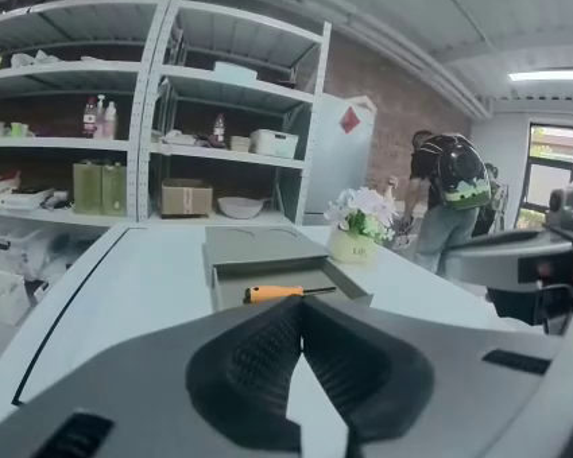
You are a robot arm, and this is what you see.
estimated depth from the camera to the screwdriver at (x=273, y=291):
0.321 m
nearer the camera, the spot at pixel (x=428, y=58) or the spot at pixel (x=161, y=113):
the spot at pixel (x=161, y=113)
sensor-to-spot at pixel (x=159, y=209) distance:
1.224 m
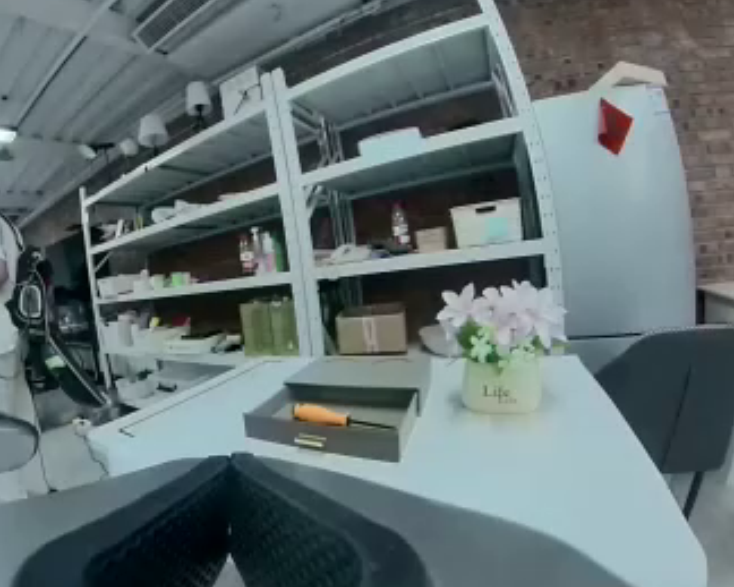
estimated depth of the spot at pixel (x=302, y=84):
1.428 m
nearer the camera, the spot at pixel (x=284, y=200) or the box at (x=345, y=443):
the box at (x=345, y=443)
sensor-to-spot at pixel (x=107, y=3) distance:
1.199 m
